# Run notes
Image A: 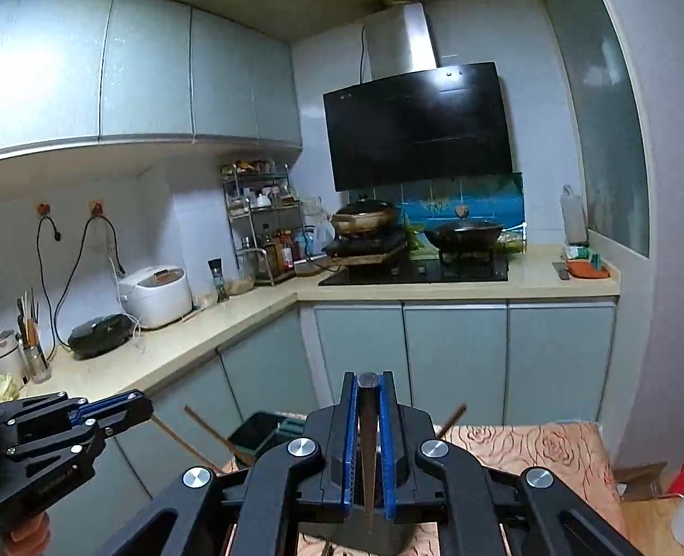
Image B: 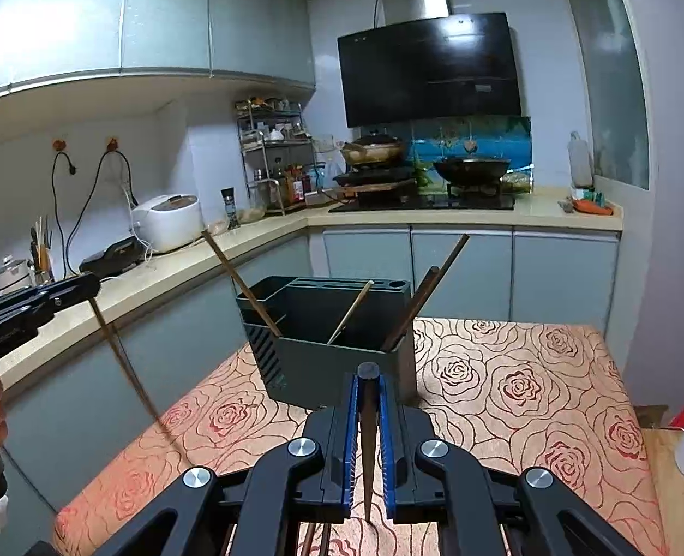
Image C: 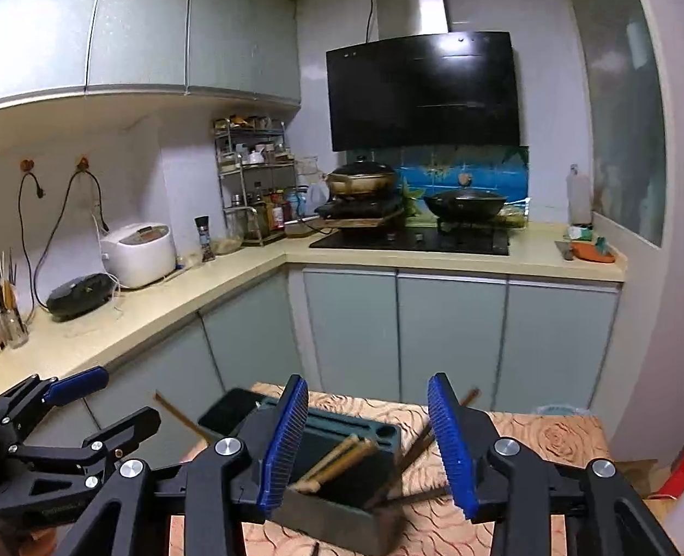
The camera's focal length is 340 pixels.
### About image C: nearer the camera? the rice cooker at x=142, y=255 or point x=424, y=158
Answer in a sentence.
Measured from the camera, the closer of the rice cooker at x=142, y=255 and point x=424, y=158 is the rice cooker at x=142, y=255.

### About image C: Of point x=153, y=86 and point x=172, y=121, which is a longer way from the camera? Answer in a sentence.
As for point x=153, y=86 and point x=172, y=121, the farther away is point x=172, y=121.

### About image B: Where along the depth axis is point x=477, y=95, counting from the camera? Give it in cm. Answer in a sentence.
Relative to the camera, point x=477, y=95 sits at a depth of 124.3 cm.

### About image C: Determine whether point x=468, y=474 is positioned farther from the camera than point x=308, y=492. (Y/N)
N.

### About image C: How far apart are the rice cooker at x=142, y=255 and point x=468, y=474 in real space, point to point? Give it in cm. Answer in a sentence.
In the real scene, the rice cooker at x=142, y=255 and point x=468, y=474 are separated by 119.1 cm, point to point.

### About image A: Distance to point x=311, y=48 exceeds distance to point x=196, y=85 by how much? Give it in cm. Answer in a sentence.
Point x=311, y=48 is farther from the camera than point x=196, y=85 by 49.1 cm.

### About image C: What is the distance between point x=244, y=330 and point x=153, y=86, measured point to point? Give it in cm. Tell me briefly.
Straight-line distance, point x=244, y=330 to point x=153, y=86: 90.7 cm.

